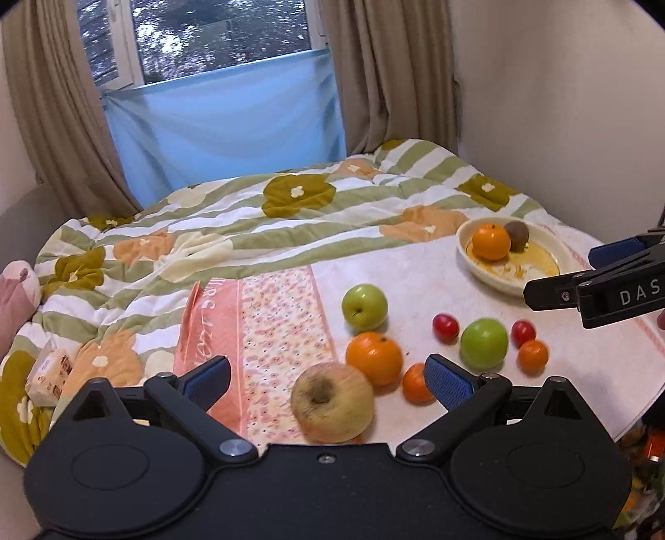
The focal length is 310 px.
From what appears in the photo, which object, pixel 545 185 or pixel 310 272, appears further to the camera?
pixel 545 185

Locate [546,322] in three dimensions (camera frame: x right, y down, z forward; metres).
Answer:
(0.285, 0.044, 0.331)

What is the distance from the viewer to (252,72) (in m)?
1.190

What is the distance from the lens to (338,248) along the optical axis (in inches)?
31.90

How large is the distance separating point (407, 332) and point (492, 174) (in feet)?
4.344

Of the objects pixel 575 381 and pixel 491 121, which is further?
pixel 491 121

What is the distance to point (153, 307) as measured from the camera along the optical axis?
758mm

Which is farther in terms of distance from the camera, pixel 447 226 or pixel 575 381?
pixel 447 226

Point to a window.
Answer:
[216, 37]

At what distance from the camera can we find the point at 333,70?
1282 mm

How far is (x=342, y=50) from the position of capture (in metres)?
1.048

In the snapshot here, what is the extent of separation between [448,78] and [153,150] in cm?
151.2

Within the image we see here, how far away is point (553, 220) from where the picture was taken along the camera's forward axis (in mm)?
759

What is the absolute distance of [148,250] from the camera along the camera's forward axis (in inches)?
35.38

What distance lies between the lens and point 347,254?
79.9 centimetres

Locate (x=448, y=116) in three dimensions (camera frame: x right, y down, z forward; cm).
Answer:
(62.2, -88.5, 134.5)

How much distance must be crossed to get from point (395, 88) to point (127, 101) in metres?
1.274

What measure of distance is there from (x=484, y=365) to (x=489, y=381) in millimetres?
225
